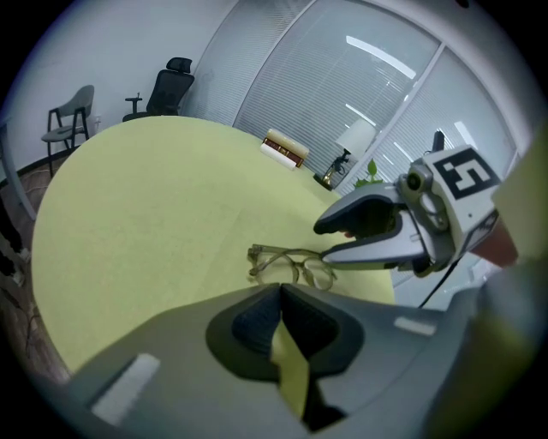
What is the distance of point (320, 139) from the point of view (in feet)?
2.606

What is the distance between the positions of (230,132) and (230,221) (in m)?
0.532

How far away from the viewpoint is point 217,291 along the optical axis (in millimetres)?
103

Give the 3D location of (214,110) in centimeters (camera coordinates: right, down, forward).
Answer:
(-65.7, -114.2, 104.6)

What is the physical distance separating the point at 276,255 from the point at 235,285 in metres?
0.068

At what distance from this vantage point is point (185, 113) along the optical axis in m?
1.238

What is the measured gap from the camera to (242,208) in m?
0.198

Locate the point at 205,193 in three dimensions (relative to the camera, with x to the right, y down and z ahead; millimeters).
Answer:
(-107, -38, 180)

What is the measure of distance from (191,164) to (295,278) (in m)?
0.266

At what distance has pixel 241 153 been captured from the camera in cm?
36.9

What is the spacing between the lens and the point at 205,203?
16.5 cm

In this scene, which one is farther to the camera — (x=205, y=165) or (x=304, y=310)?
(x=205, y=165)

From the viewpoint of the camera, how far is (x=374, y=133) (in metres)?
0.458

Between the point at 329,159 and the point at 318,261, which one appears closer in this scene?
the point at 318,261

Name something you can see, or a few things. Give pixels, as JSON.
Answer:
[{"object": "glasses", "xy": [292, 264]}]

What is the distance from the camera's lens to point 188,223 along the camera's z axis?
0.133m

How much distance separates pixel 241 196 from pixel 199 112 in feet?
5.704

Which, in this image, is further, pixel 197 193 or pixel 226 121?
pixel 226 121
